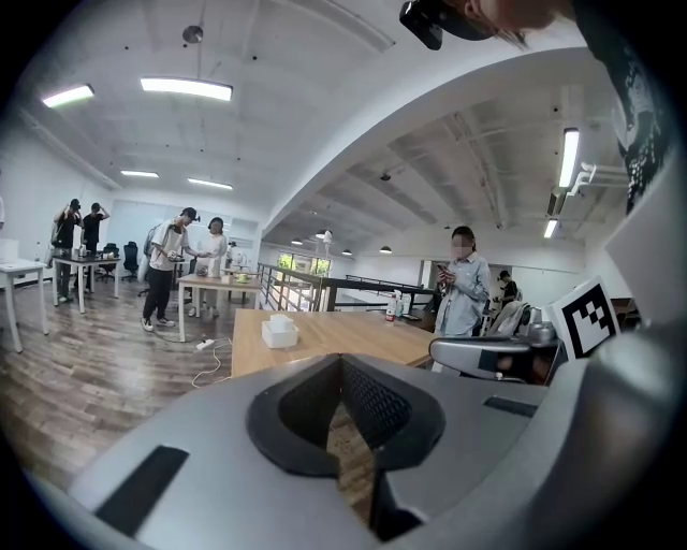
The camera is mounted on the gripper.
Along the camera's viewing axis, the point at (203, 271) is 2.07 meters out.
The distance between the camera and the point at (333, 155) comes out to 1.38 meters.
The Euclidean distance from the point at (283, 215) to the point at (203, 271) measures 1.94 meters.
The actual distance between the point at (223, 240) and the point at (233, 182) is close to 3.43 meters.
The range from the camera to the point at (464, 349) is 0.13 meters.
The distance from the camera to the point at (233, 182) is 4.19 meters.
